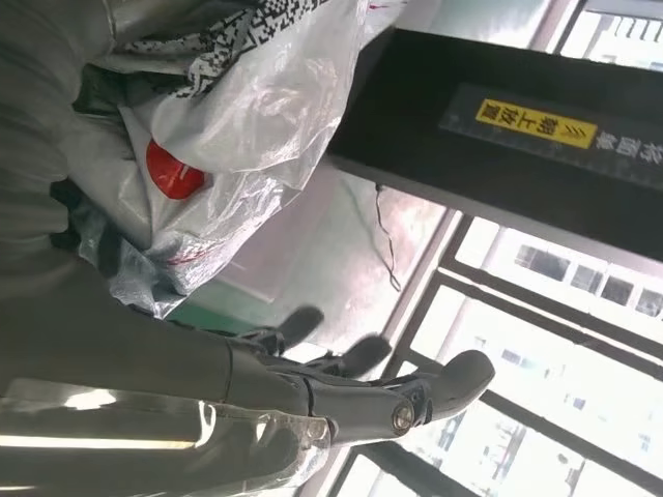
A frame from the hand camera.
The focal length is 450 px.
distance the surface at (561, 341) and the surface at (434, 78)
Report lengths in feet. 8.9 feet
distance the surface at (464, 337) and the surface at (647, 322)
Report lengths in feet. 3.6 feet
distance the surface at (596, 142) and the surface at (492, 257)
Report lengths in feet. 9.4 feet
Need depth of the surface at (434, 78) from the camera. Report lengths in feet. 1.3 feet
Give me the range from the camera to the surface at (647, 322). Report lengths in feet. 8.2 feet
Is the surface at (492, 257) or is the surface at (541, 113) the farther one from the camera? the surface at (492, 257)
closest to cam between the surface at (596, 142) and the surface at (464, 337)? the surface at (596, 142)
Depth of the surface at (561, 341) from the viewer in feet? 8.7 feet
